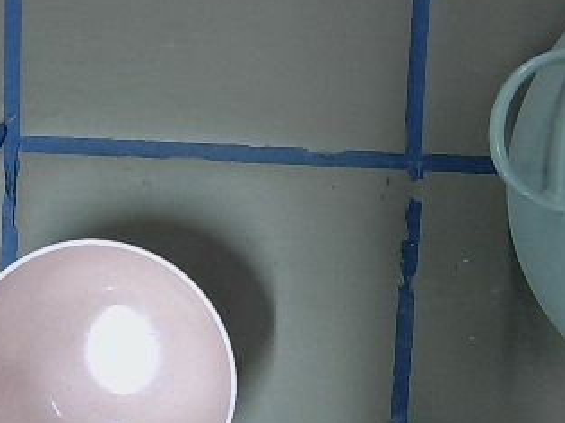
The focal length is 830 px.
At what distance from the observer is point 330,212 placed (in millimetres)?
494

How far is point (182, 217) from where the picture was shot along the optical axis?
49.7cm

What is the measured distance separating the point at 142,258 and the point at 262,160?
10.2cm

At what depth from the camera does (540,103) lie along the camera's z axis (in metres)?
0.406

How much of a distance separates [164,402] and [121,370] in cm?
3.3

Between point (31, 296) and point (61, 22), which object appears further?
point (61, 22)

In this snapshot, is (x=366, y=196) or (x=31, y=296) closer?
(x=31, y=296)

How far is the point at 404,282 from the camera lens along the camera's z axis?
49.5cm

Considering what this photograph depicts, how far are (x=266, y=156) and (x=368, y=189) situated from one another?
0.063 m

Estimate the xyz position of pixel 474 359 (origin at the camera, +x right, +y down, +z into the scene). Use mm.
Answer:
(114, 88, 497)

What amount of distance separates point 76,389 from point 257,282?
126 millimetres

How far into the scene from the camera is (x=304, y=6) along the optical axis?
487mm

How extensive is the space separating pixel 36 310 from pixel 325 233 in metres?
0.173

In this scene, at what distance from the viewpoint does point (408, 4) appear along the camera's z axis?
48.5 centimetres

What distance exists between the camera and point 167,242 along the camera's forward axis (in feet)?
1.633

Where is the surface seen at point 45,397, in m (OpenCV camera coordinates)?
(-0.141, 0.110, 0.489)

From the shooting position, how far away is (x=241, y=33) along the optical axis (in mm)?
489

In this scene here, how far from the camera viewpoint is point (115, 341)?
0.493 meters

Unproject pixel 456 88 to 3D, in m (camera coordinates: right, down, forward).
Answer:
(0.101, -0.071, 0.488)

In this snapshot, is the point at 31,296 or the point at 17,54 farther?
the point at 17,54

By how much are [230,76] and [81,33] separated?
9.1cm
